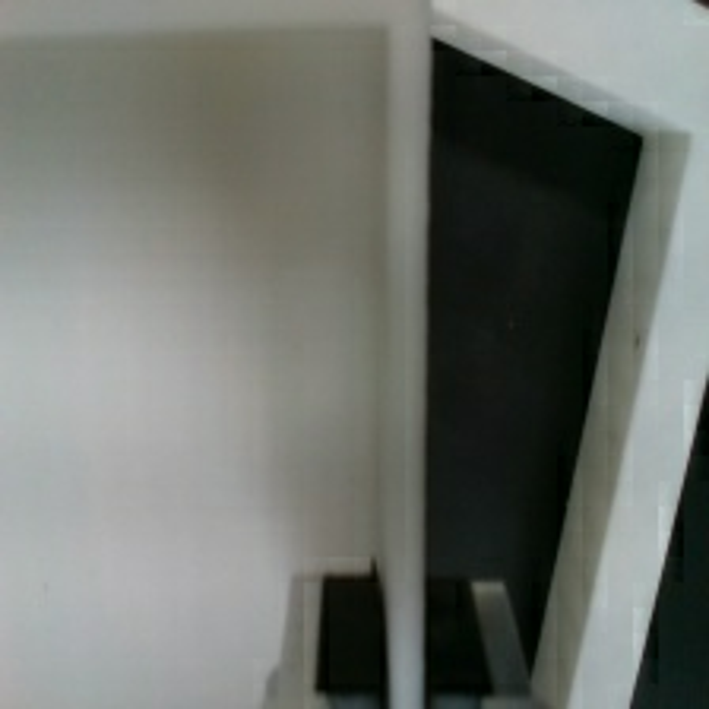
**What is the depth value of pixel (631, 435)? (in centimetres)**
16.1 centimeters or so.

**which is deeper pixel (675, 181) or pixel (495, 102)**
Pixel (495, 102) is further away.

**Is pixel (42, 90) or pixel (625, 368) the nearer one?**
It looks like pixel (42, 90) is nearer.

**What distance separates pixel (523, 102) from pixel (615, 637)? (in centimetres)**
Estimated: 10.9 centimeters.

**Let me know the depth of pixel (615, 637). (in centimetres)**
About 17.0 centimeters.

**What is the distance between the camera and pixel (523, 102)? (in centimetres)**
Approximately 18.0 centimeters.

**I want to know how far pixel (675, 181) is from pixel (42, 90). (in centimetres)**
My estimate is 18.0 centimeters.

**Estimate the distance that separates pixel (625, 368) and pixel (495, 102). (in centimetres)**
Estimated: 6.8 centimeters.

